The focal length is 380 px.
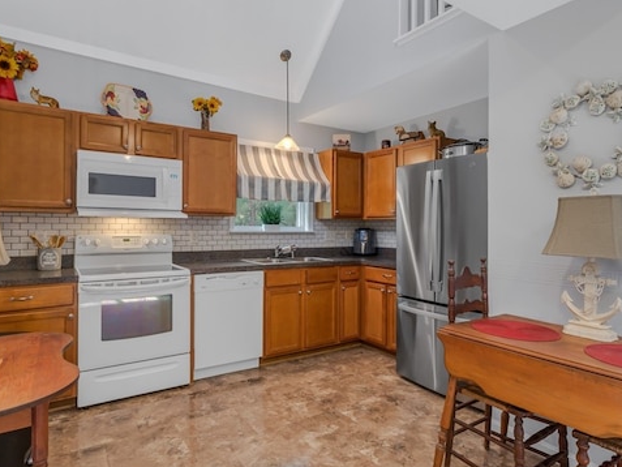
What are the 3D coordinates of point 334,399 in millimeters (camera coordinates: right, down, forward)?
(182, 1315, 2999)

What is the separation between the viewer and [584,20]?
2.15 metres

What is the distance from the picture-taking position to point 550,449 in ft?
7.64

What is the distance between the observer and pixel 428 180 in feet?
10.5

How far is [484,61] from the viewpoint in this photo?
9.85 feet

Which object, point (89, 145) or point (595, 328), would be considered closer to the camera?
point (595, 328)

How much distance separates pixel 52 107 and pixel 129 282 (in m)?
1.52

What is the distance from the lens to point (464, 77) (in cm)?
334

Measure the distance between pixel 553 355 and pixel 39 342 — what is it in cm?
232

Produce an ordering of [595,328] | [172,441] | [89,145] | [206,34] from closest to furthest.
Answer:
[595,328] < [172,441] < [89,145] < [206,34]

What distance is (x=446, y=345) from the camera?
2.09m

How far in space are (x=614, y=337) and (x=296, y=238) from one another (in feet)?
10.9

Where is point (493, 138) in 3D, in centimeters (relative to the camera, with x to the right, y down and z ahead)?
(124, -64, 263)

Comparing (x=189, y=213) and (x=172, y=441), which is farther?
(x=189, y=213)

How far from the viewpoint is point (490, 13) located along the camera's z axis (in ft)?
7.51

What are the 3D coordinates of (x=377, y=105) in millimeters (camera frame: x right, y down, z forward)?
(699, -1359, 4049)

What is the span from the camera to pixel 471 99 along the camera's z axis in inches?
153

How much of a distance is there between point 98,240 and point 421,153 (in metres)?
3.26

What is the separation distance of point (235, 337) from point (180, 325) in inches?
21.5

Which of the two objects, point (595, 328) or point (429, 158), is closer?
point (595, 328)

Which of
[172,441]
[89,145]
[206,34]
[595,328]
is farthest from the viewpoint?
[206,34]

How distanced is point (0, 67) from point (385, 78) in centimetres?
307

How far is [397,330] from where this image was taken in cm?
356
